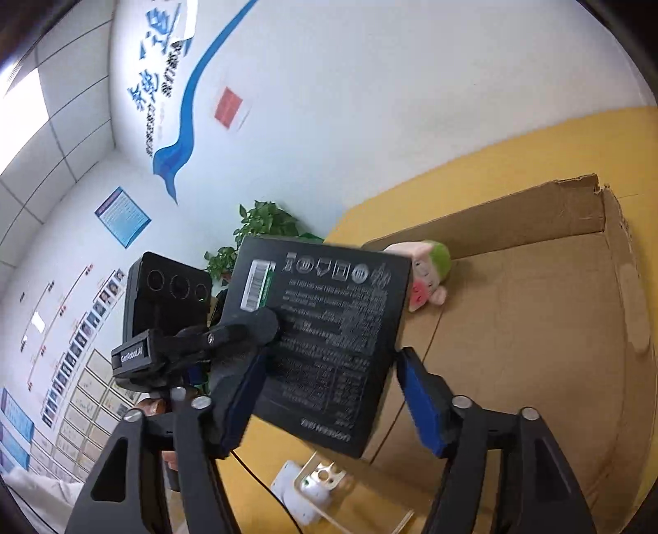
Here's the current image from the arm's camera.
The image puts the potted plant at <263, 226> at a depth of 126 cm.
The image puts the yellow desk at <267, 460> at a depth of 37 cm.
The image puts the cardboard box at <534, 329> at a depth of 21 cm.
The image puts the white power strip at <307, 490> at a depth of 25 cm.
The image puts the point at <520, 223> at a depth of 26 cm.
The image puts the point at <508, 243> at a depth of 30 cm.
